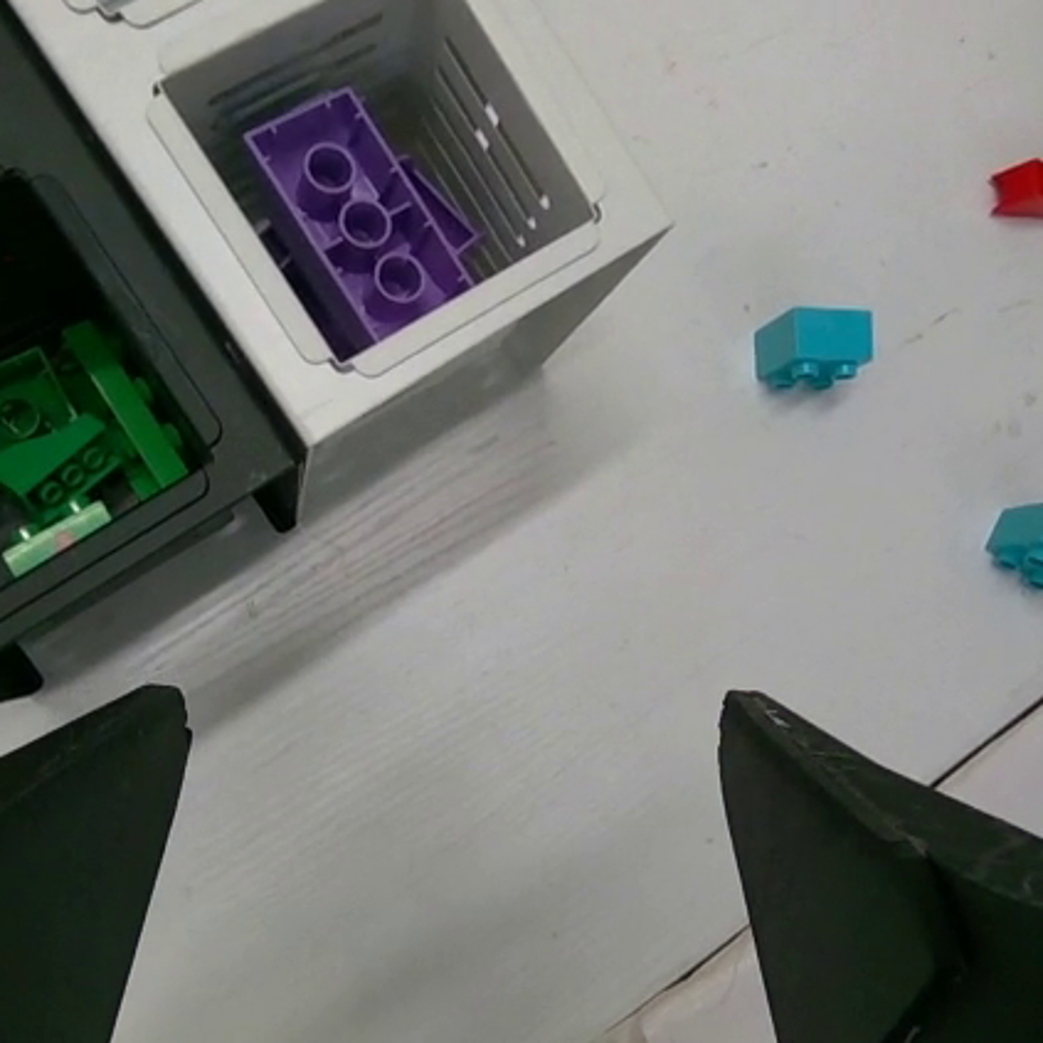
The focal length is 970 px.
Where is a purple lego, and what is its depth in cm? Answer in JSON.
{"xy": [361, 233], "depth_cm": 25.3}
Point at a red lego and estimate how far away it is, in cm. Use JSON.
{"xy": [1034, 191], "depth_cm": 39.0}
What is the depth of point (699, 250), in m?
0.378
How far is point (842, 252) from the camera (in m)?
0.390
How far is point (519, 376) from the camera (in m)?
0.361
